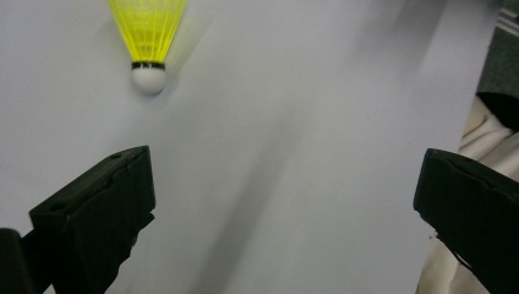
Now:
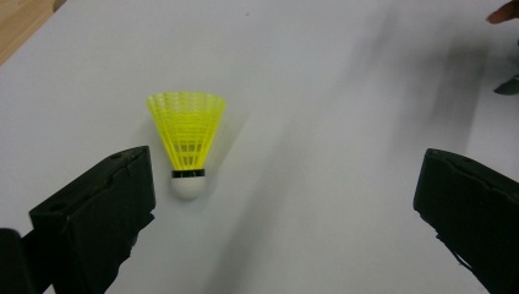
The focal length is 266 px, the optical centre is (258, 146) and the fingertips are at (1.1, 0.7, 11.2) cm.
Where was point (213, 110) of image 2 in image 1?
[170, 1]
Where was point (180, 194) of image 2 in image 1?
[141, 86]
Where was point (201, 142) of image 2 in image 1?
[159, 33]
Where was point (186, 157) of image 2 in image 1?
[144, 47]
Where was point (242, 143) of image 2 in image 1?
[205, 46]
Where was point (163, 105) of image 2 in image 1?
out of view
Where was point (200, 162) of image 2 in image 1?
[159, 54]
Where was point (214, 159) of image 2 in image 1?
[176, 60]
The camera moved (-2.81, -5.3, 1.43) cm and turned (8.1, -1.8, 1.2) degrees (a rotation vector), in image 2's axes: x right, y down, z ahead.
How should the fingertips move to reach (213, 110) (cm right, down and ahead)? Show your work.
Same point in image 1: (170, 1)
Lens distortion: small
Corrected for the turn = (170, 1) rotated by (-8.1, 1.8, -1.2) degrees = (182, 49)
Shift in y = 49 - 110 = -61 px
Pixels from centre = 49 - 146 = -97 px
Depth = (focal length · move down - pixels from centre · move ahead) / shift = (266 · (-5.3) - (-97) · 1.43) / (-61) = (-1409.8 - (-138.71)) / (-61) = -1271.09 / (-61) = 20.8 cm
Right of the camera = (x - centre x) · depth / focal length = (213 - 258) · 20.8 / 266 = -3.5 cm
Down from the camera = (y - centre y) · depth / focal length = (110 - 146) · 20.8 / 266 = -2.8 cm
Offset = (right, down, depth) - fingertips = (-3.5, -2.8, 20.8) - (1.1, 0.7, 11.2) = (-4.6, -3.5, 9.6) cm
If I closed now, would that point be between the fingertips? no
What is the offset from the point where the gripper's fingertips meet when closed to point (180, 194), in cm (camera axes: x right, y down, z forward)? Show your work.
Same point in image 1: (141, 86)
Lens distortion: small
Corrected for the turn = (141, 86) rotated by (-8.1, 1.8, -1.2) degrees = (152, 127)
Shift in y = 127 - 194 = -67 px
Pixels from centre = 127 - 146 = -19 px
Depth = (focal length · move down - pixels from centre · move ahead) / shift = (266 · (-5.3) - (-19) · 1.43) / (-67) = (-1409.8 - (-27.17)) / (-67) = -1382.63 / (-67) = 20.6 cm
Right of the camera = (x - centre x) · depth / focal length = (180 - 258) · 20.6 / 266 = -6.0 cm
Down from the camera = (y - centre y) · depth / focal length = (194 - 146) · 20.6 / 266 = 3.7 cm
Offset = (right, down, depth) - fingertips = (-6.0, 3.7, 20.6) - (1.1, 0.7, 11.2) = (-7.1, 3.0, 9.4) cm
If I closed now, would that point be between the fingertips? no
